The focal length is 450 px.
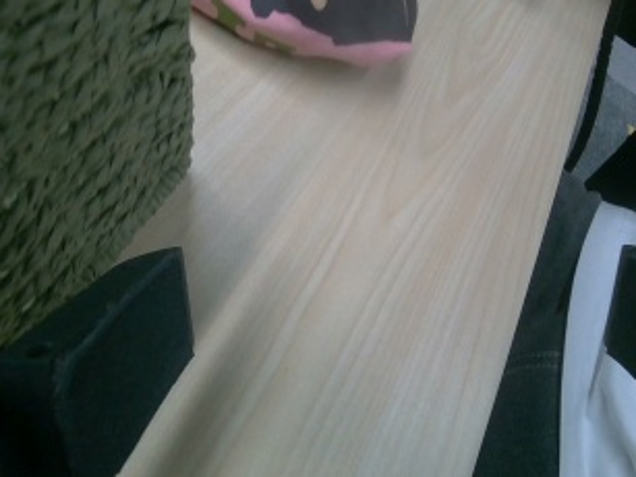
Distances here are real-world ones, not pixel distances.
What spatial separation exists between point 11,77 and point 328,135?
0.446ft

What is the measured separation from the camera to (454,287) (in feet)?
0.606

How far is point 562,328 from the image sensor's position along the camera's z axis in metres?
0.266

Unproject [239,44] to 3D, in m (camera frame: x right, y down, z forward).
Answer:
(-0.035, -0.086, 0.200)

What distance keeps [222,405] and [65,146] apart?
0.091m

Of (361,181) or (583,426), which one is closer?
(361,181)

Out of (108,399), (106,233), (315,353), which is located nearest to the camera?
(108,399)

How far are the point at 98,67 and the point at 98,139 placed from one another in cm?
2.1

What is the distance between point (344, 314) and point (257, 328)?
3.3 centimetres

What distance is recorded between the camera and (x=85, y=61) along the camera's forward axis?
0.084 metres

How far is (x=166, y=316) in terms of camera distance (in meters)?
0.084

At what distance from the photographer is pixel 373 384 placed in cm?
16.0

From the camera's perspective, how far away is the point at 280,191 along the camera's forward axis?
0.588 ft

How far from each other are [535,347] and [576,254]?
0.075 m

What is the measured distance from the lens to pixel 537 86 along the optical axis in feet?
0.824

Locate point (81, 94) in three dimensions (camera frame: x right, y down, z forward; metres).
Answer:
(-0.045, -0.027, 0.088)

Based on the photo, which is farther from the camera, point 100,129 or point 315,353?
point 315,353

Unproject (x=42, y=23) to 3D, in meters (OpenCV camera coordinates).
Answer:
(-0.041, -0.032, 0.070)

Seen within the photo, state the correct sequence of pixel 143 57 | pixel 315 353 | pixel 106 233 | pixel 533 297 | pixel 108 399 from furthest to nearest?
1. pixel 533 297
2. pixel 315 353
3. pixel 106 233
4. pixel 143 57
5. pixel 108 399

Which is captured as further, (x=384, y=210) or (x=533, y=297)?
(x=533, y=297)

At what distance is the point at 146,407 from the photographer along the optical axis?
0.078 metres

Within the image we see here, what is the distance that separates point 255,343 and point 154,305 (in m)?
0.080

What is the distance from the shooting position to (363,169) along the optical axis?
0.194m
